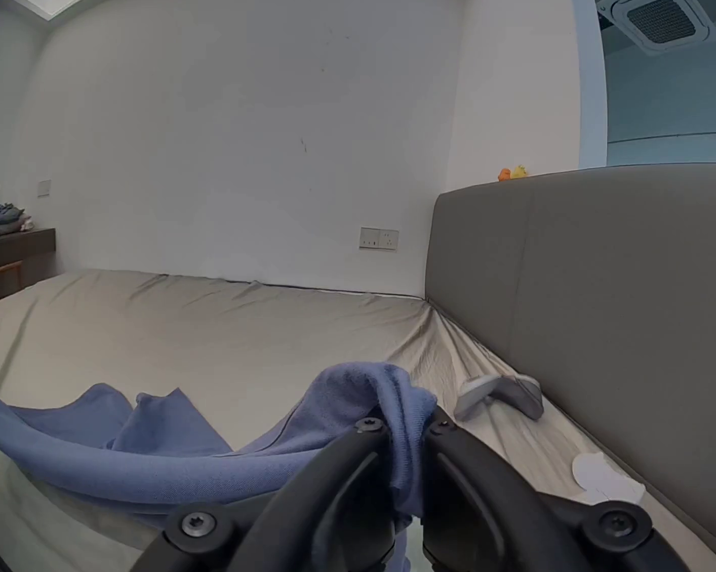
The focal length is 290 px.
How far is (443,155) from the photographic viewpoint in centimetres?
123.8

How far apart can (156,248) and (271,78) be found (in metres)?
0.96

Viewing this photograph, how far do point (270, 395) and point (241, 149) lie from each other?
1.10 meters

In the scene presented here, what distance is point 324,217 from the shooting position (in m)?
1.27

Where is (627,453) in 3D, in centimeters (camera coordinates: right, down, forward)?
(40.8, 27.2, 25.7)

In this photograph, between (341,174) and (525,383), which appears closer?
(525,383)

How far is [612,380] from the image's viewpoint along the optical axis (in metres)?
0.32

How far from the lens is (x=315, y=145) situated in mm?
1186

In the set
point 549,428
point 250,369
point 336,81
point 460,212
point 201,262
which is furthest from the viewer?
point 201,262

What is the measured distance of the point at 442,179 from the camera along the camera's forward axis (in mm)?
1266

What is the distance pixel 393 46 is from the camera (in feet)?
3.56

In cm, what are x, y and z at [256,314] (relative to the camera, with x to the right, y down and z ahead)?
(-33.6, 9.3, 91.6)

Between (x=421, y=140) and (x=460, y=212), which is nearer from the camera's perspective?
(x=460, y=212)

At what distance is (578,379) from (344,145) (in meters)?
1.23

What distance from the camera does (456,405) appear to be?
462 millimetres

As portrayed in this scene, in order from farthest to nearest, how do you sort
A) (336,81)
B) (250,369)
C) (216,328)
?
1. (336,81)
2. (216,328)
3. (250,369)

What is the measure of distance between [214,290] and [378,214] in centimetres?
78.5

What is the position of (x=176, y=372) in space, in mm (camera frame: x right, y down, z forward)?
(-394, 179, 527)

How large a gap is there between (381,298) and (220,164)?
965mm

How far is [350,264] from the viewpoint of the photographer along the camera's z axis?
132.6 cm

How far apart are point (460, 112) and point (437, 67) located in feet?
0.98

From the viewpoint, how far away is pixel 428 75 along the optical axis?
113.4 centimetres
